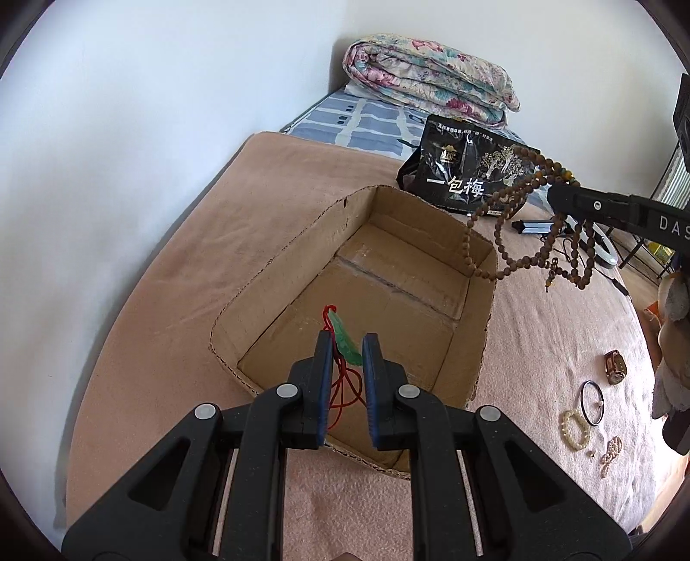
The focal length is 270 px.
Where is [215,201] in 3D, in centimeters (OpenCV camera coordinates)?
(-18.5, -10.0, 33.6)

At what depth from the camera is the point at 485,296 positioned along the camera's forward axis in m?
0.24

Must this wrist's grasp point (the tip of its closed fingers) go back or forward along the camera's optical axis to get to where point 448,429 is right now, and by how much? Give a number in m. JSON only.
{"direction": "back", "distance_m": 0.071}

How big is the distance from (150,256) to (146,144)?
14.1 centimetres

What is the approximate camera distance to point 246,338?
0.20 meters

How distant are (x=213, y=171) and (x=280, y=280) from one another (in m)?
0.28

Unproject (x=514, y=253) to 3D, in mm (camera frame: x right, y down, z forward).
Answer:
(275, -31, 371)

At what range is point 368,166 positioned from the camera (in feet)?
1.49

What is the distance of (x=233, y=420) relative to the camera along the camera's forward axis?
0.07m

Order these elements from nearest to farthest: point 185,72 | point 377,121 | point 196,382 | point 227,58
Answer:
point 196,382
point 185,72
point 227,58
point 377,121

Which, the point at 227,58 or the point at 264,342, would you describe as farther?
the point at 227,58

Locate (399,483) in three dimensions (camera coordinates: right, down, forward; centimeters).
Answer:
(4.3, 17.1, 16.1)

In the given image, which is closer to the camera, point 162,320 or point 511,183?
point 162,320

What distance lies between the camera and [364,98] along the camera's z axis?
0.89 metres

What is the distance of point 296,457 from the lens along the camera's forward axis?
168 mm

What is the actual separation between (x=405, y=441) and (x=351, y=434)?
0.466ft

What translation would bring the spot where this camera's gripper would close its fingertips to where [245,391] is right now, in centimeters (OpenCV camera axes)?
(-8.3, 6.4, 6.3)

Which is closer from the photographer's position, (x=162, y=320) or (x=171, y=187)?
(x=162, y=320)

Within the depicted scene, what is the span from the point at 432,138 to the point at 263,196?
0.835 feet

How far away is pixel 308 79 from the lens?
0.65 m

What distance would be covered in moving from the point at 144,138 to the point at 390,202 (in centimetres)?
30.7

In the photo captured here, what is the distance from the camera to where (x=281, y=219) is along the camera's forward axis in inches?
13.07

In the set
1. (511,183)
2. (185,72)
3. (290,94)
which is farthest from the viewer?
(290,94)

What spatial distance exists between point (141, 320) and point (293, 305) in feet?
0.54

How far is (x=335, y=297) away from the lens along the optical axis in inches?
10.39

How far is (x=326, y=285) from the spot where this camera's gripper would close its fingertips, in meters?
0.14

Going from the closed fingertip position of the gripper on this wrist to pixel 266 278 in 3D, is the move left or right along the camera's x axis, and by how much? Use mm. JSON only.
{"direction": "left", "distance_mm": 62}
